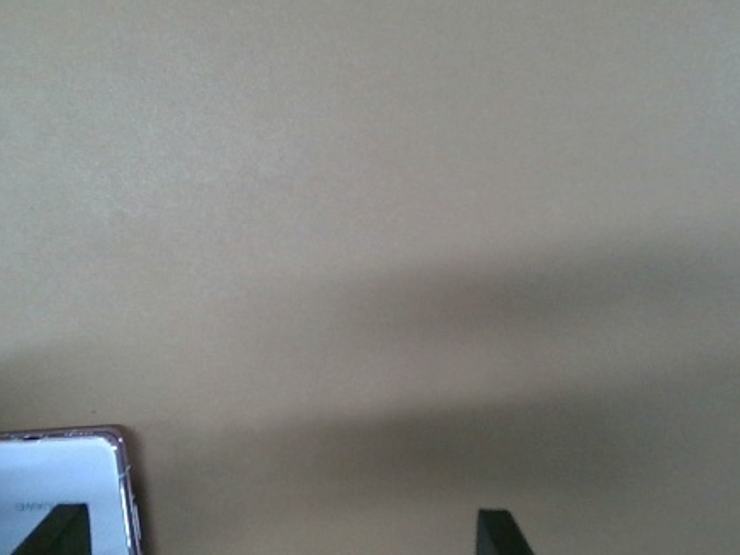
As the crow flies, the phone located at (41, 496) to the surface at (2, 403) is 5 centimeters.
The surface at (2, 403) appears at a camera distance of 28 centimeters.
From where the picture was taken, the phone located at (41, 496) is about 27 centimeters away.
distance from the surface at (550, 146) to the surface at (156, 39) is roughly 17 centimeters
